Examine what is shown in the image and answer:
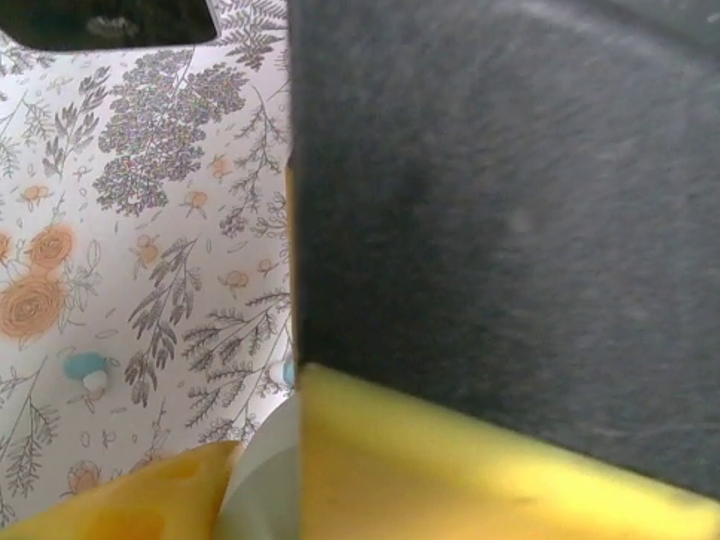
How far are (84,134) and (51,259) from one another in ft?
0.34

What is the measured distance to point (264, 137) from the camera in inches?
15.81

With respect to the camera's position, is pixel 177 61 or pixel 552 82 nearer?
pixel 552 82

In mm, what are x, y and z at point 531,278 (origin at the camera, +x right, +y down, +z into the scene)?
(12, 1, 42)

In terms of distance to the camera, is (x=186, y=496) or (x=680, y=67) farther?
(x=186, y=496)

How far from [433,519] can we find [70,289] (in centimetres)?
36.0

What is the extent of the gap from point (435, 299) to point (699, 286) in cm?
2.0

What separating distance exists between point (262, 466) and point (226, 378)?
0.26 m

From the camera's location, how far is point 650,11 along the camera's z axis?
4.8cm

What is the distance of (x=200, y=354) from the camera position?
328mm

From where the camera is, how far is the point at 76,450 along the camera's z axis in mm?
309

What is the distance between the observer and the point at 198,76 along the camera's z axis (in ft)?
1.43

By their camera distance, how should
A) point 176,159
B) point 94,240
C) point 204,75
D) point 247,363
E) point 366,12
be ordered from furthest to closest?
point 204,75 > point 176,159 > point 94,240 > point 247,363 > point 366,12

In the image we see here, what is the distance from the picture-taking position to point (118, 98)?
0.43m

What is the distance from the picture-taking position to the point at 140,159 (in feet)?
1.32

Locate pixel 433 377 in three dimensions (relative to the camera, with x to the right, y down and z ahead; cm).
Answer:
(0.5, 0.8, 4.2)

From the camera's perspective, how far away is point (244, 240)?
362 mm

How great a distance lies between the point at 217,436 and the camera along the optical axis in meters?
0.30

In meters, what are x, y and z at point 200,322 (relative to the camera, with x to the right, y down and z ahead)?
(-0.093, 0.030, 0.338)

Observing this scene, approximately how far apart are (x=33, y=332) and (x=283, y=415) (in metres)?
0.32

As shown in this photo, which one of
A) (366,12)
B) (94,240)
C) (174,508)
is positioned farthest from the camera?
(94,240)

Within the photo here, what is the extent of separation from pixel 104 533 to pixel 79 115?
425mm
